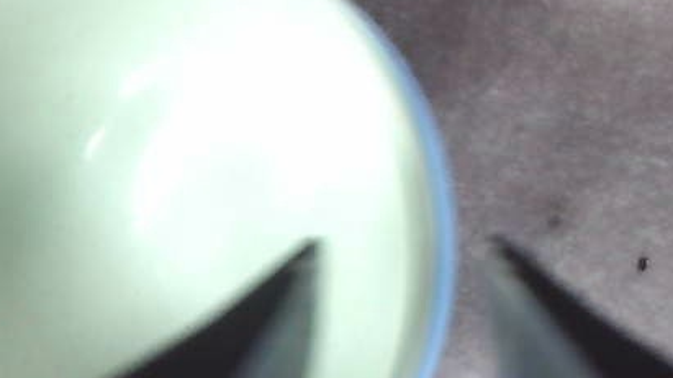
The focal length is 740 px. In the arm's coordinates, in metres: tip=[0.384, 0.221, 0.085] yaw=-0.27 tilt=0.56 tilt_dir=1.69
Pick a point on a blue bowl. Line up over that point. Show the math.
Blue bowl: at (444, 200)
Where the gripper would land: (434, 250)
Gap right in the image ≈ 0.002 m
Gap up in the image ≈ 0.011 m
Image right, in the arm's axes = (cos(yaw), sin(yaw)) = (cos(-0.27), sin(-0.27)) = (0.964, -0.267)
Image up, in the arm's axes = (-sin(yaw), cos(yaw)) = (0.267, 0.964)
Move = gap right × image right + gap up × image up = 0.002 × (0.964, -0.267) + 0.011 × (0.267, 0.964) = (0.005, 0.010) m
Target = tip + move = (0.384, 0.221) + (0.005, 0.010) = (0.389, 0.231) m
Distance to move = √(0.005² + 0.010²) = 0.011 m
Lined up already (within 0.02 m)? 0.011 < 0.02, so yes
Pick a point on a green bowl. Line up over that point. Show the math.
Green bowl: at (146, 182)
Where the gripper would land: (434, 250)
Gap right in the image ≈ -0.092 m
Gap up in the image ≈ 0.016 m
Image right, in the arm's axes = (cos(yaw), sin(yaw)) = (cos(-0.27), sin(-0.27)) = (0.964, -0.267)
Image up, in the arm's axes = (-sin(yaw), cos(yaw)) = (0.267, 0.964)
Move = gap right × image right + gap up × image up = -0.092 × (0.964, -0.267) + 0.016 × (0.267, 0.964) = (-0.084, 0.040) m
Target = tip + move = (0.384, 0.221) + (-0.084, 0.040) = (0.300, 0.261) m
Distance to move = √((-0.084)² + 0.040²) = 0.093 m
Lined up already (within 0.02 m)? 0.093 ≥ 0.02, so no
